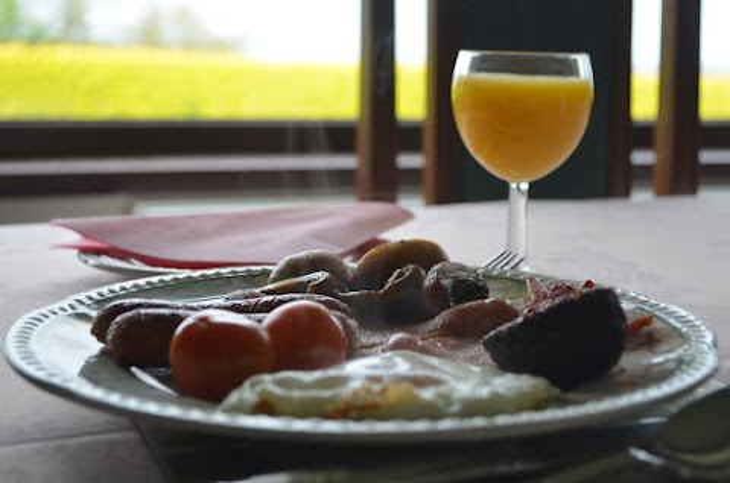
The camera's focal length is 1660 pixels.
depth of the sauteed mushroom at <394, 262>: 72 cm
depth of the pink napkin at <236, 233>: 95 cm
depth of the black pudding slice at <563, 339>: 57 cm
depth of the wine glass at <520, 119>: 99 cm
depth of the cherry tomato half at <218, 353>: 56 cm
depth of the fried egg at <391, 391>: 53 cm
